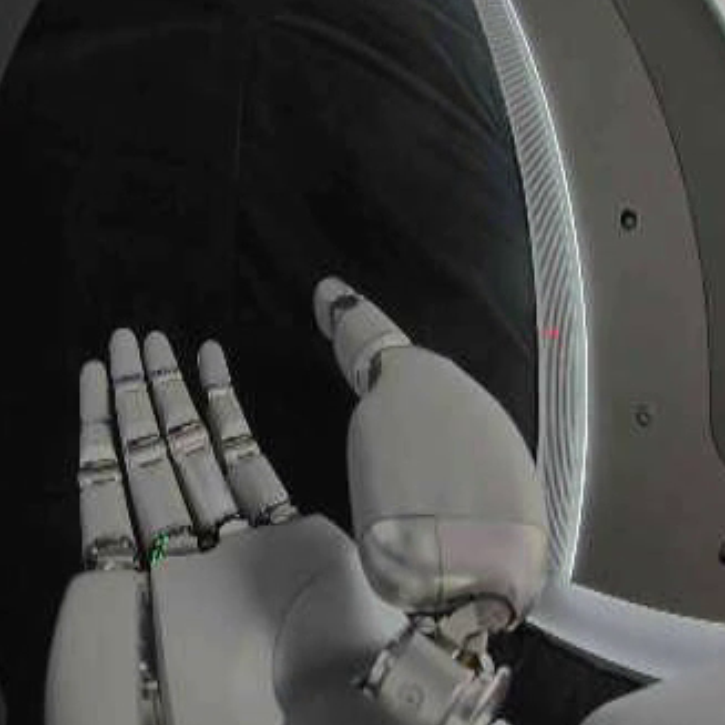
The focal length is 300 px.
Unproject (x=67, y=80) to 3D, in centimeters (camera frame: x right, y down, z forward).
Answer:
(-59.6, -49.0, 30.7)

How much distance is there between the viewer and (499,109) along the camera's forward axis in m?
1.219

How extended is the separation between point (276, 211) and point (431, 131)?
0.636 meters

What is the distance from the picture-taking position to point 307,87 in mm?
669

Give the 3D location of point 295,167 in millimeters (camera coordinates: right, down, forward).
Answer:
(-144, -366, 627)

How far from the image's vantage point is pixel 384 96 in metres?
0.813

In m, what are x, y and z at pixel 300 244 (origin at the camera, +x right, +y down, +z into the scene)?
(-0.129, -0.203, 0.611)

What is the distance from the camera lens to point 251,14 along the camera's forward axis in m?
0.600

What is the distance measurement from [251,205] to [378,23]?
34.07 inches

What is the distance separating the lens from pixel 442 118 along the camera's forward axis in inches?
37.36

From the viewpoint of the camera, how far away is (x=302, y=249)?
61.2 centimetres

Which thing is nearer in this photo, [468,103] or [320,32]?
[320,32]

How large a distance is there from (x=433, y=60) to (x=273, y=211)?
3.177 feet

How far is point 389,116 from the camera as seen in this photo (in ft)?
2.650

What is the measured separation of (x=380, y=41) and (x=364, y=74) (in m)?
0.217

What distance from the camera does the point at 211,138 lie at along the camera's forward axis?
540mm

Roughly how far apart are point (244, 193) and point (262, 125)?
0.519 feet

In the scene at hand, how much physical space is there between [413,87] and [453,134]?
19.7 cm

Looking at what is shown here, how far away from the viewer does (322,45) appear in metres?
0.716
